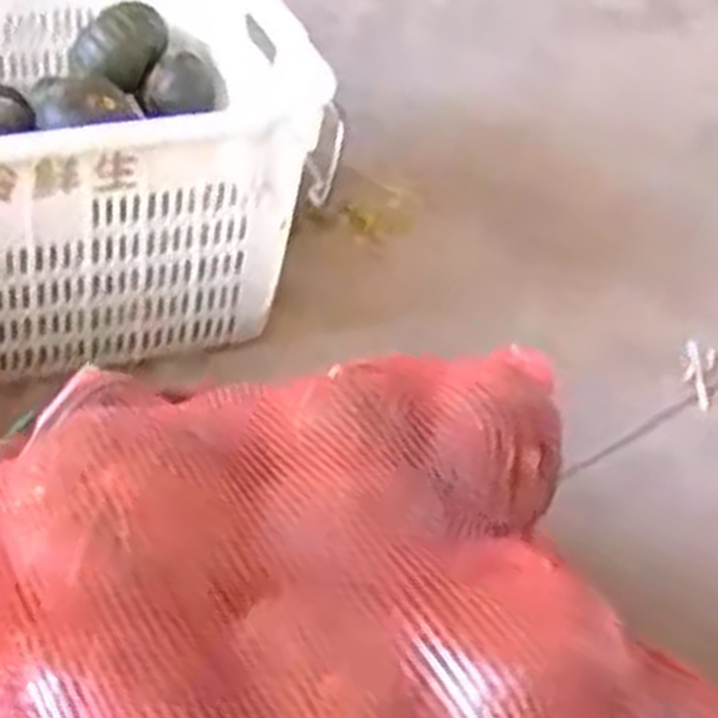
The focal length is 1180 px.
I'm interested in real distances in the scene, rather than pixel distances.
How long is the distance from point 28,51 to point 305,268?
1.289ft

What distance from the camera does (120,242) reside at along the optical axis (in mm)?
1091

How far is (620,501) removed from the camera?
1185mm

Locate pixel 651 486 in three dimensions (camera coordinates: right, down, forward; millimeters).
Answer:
(279, 127, 1192)

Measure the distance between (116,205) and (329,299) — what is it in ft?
1.085

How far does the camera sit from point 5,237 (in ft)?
3.391

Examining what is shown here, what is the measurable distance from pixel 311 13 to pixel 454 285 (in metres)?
0.670

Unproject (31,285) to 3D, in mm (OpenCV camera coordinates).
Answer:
(-304, -70, 1078)

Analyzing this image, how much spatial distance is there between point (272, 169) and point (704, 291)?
0.563 meters

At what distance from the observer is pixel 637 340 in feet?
4.304

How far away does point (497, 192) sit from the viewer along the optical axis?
1.513m

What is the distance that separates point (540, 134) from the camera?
1652 millimetres

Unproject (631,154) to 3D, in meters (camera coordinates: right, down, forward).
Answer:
(0.347, -0.261, 1.653)

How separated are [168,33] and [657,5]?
0.956 metres

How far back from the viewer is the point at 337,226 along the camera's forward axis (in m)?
1.406

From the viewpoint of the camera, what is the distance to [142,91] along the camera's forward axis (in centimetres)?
127.7

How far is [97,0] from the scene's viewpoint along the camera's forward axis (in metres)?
1.338
